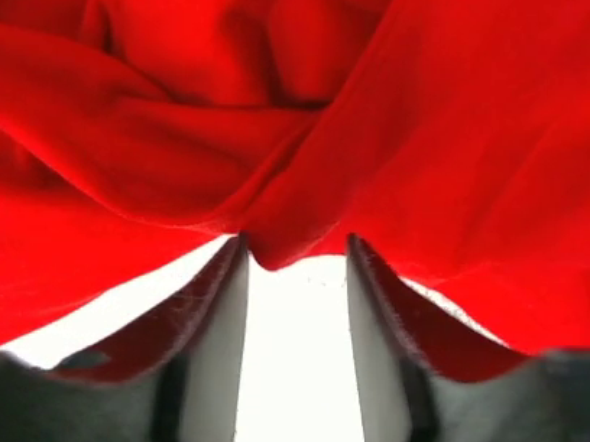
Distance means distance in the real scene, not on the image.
Input: Judging from the image, how far is the point at [188, 142] from the point at [350, 441]?
Output: about 15.5 centimetres
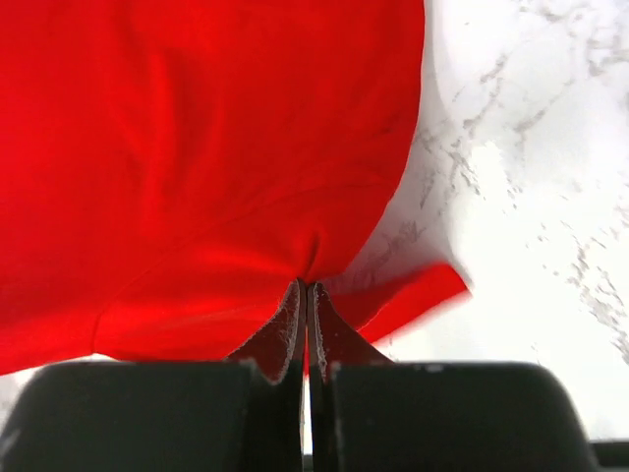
Input: Judging from the image, how far is the point at [170, 22] from the point at [476, 242]?
Output: about 22.6 centimetres
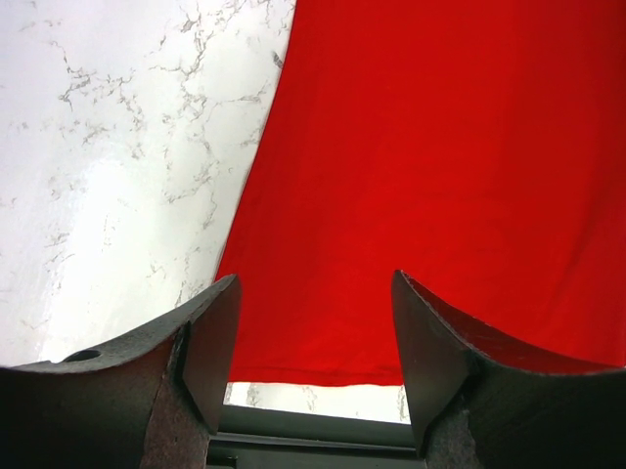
Input: Judging from the image, how far is the point at [289, 40] from the point at [383, 185]?
Output: about 14.6 centimetres
